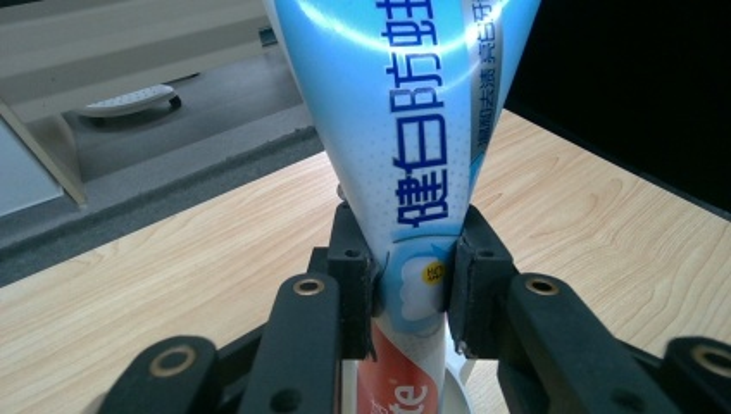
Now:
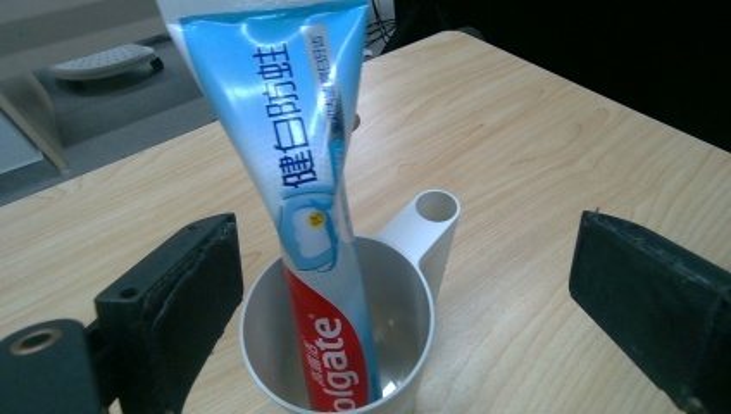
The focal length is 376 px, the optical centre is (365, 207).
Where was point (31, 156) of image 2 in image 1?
[52, 192]
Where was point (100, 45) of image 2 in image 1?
[125, 88]
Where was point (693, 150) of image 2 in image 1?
[708, 226]
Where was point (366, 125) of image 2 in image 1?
hidden
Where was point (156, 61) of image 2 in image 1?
[174, 99]
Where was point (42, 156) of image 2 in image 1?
[62, 192]
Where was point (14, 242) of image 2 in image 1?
[54, 309]
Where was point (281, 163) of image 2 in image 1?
moved
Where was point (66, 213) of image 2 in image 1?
[103, 279]
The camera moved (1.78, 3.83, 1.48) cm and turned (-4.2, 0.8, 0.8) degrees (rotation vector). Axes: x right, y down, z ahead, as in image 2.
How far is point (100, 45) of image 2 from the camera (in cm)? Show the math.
Same point in image 1: (125, 88)
Lens distortion: small
With the camera's turn undone = (125, 88) rotated by (4.2, -0.8, -0.8) degrees = (109, 59)
Parallax in y = 59 − 45 = 14 px
Pixels from centre = 59 − 207 = -148 px
Depth = (focal length × move down − pixels from centre × move ahead) ÷ parallax = (376 × 3.83 − (-148) × 1.48) ÷ 14 = (1440.08 − (-219.04)) ÷ 14 = 1659.12 ÷ 14 = 118.5 cm
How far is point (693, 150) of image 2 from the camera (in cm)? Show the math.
Same point in image 1: (708, 226)
Lens distortion: small
With the camera's turn undone = (708, 226) rotated by (4.2, -0.8, -0.8) degrees = (698, 194)
Parallax in y = 194 − 150 = 44 px
Pixels from centre = 194 − 207 = -13 px
Depth = (focal length × move down − pixels from centre × move ahead) ÷ parallax = (376 × 3.83 − (-13) × 1.48) ÷ 44 = (1440.08 − (-19.24)) ÷ 44 = 1459.32 ÷ 44 = 33.2 cm
